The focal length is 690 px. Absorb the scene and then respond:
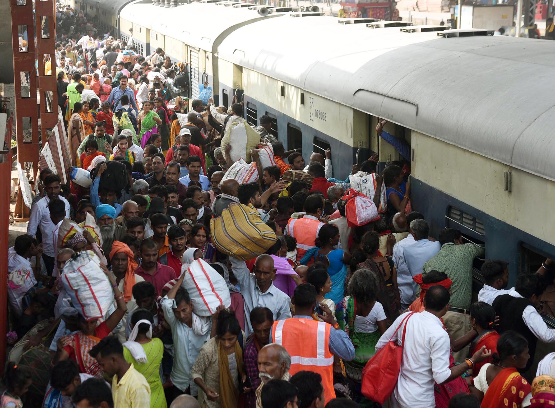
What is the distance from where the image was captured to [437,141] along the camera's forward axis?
5914mm

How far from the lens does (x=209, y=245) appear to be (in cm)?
566

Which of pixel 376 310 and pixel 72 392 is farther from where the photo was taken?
pixel 376 310

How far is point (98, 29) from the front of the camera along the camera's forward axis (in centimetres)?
3912

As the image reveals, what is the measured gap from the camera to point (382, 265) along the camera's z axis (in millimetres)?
5227

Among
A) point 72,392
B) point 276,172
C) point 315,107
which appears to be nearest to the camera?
point 72,392

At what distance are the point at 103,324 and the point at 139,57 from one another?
1684 cm

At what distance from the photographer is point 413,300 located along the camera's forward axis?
5.71 metres

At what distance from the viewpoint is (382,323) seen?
448cm

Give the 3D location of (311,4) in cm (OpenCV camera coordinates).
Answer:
(191, -1117, 3884)

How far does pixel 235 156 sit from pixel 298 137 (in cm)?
231

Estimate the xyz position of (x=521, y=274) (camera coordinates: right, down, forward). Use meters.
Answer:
(1.55, 0.45, 4.43)

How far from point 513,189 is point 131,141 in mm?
6100

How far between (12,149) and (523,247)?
34.5ft

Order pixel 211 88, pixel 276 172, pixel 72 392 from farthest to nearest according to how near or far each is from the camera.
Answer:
pixel 211 88
pixel 276 172
pixel 72 392

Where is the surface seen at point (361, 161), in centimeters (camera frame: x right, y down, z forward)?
(94, -47, 773)

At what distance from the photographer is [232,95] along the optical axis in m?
13.3

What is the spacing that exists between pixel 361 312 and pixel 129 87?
35.8 feet

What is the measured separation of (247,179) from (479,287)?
299cm

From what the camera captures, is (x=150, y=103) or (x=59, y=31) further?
(x=59, y=31)

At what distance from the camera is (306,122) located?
31.0 feet

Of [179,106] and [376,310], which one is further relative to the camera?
[179,106]

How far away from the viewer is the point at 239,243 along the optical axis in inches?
188
